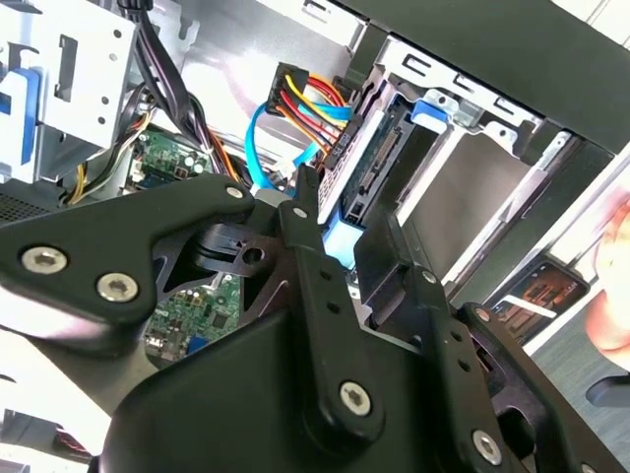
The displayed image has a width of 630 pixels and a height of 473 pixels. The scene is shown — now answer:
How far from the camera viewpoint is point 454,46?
156 millimetres

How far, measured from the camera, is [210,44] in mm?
312

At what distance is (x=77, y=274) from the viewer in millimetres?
64

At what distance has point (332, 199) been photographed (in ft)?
0.72

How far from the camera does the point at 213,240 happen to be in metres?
0.11

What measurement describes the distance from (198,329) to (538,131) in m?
0.40

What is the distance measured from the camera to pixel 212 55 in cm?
31.6

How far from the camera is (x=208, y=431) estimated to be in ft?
0.18

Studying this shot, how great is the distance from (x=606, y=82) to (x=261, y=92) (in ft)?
0.80

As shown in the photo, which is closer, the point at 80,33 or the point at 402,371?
the point at 402,371

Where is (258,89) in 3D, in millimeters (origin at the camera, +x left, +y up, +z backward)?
(47, 123, -330)

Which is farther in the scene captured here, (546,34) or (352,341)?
(546,34)

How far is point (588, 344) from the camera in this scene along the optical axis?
1.64m

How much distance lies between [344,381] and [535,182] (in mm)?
171

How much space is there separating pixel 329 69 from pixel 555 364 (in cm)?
189.1

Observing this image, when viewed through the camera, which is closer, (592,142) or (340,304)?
(340,304)

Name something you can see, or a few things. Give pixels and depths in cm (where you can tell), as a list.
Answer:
- disk [370, 168]: 21.0 cm
- light blue data cable [253, 149]

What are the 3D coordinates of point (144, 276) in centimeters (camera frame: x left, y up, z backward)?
(3.1, -0.8, -7.1)
